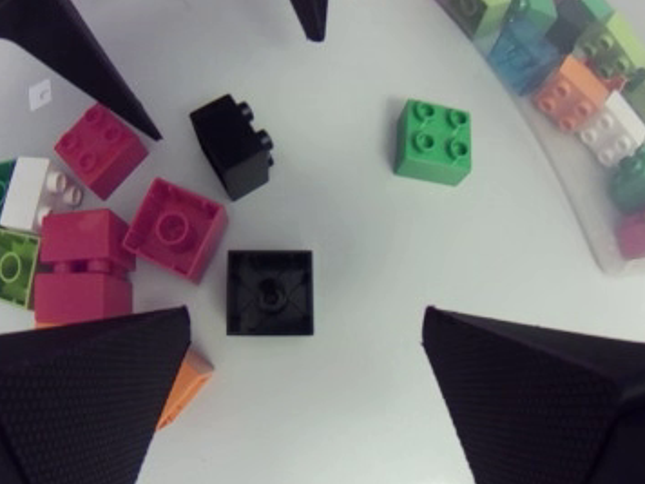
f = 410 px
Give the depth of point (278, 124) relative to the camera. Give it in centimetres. 19.0 centimetres
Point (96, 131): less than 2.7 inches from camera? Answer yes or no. no
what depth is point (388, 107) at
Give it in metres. 0.198 metres
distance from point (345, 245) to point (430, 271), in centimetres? 4.0 centimetres
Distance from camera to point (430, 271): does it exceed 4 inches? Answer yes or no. yes
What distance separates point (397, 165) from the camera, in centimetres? 18.5 centimetres
